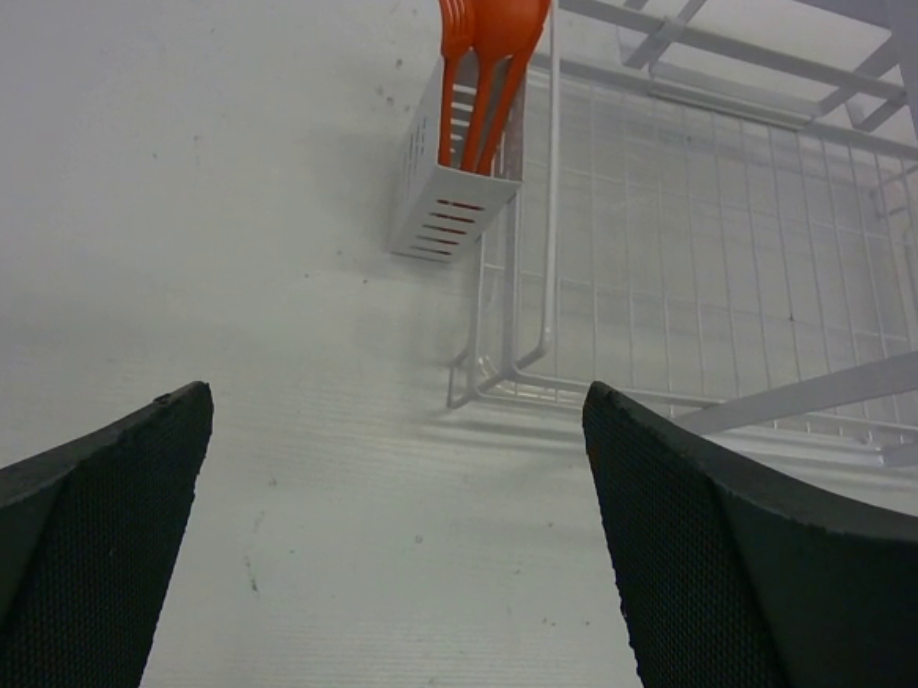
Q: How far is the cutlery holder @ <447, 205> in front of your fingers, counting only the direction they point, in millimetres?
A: 201 millimetres
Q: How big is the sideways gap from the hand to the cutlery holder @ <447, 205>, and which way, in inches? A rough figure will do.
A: 1 inch to the right
